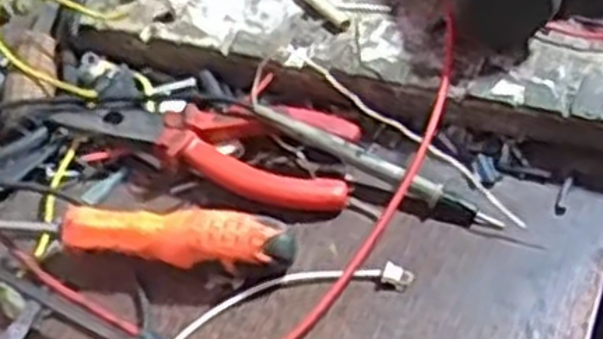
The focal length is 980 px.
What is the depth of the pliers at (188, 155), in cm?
45.7
